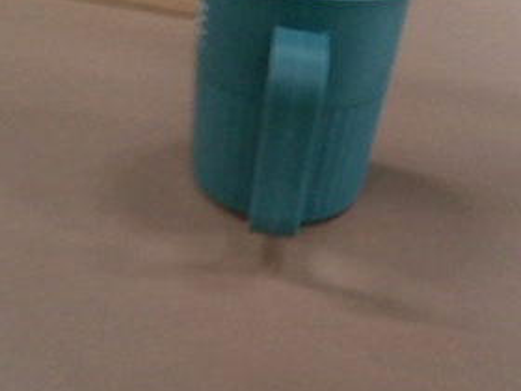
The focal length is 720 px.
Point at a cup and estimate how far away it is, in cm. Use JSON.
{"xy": [302, 8], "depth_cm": 23.5}
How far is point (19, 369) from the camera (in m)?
0.215
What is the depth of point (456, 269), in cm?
28.7
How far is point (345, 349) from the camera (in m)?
0.242
